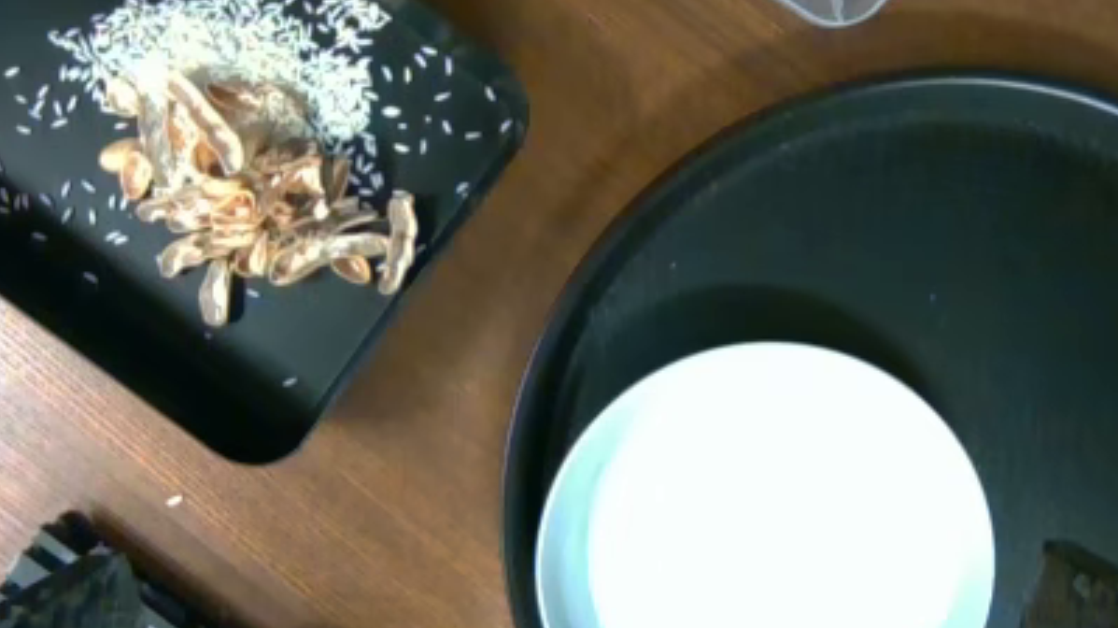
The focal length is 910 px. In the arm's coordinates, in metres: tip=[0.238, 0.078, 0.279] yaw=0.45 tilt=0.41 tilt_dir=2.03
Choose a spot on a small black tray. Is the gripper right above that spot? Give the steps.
Small black tray: at (970, 228)
Spot straight below the gripper: (594, 323)
Error right in the picture ≈ 0.156 m
Error up in the picture ≈ 0.041 m
Picture right, in the arm's axes = (cos(yaw), sin(yaw)) = (cos(0.45), sin(0.45)) = (0.900, 0.435)
Picture up, in the arm's axes = (-sin(yaw), cos(yaw)) = (-0.435, 0.900)
Move = error right × picture right + error up × picture up = 0.156 × (0.900, 0.435) + 0.041 × (-0.435, 0.900) = (0.123, 0.105) m
New position = tip + move = (0.238, 0.078) + (0.123, 0.105) = (0.361, 0.183) m
Length of the move = √(0.123² + 0.105²) = 0.162 m
Lined up (within 0.02 m)? 0.162 ≥ 0.02, so no
